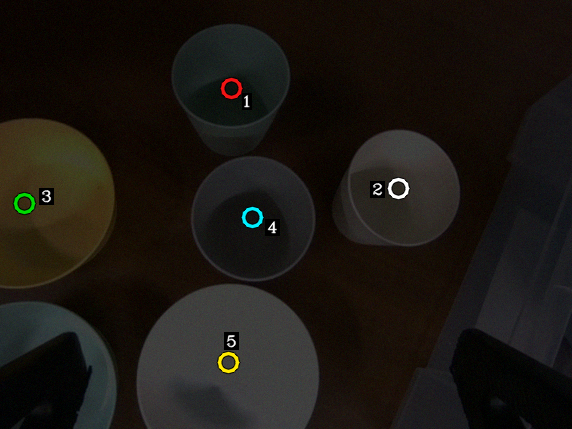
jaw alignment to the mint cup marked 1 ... Left by 4 cm; up by 3 cm
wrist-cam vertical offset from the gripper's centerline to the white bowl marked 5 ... Down by 16 cm
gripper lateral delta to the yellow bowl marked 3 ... Left by 20 cm
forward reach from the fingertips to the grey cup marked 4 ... 21 cm
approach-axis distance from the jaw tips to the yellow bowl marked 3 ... 21 cm
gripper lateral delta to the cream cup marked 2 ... Right by 10 cm
